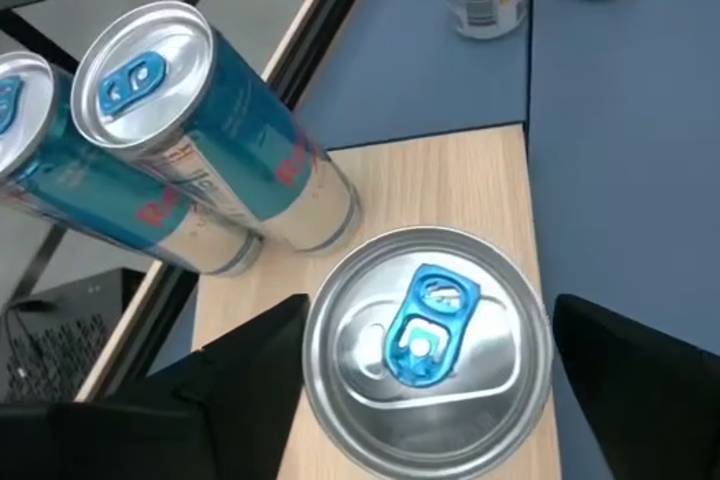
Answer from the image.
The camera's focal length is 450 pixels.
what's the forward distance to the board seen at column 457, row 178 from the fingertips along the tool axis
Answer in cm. 14.2 centimeters
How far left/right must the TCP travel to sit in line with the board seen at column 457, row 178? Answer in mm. Right by 24 millimeters
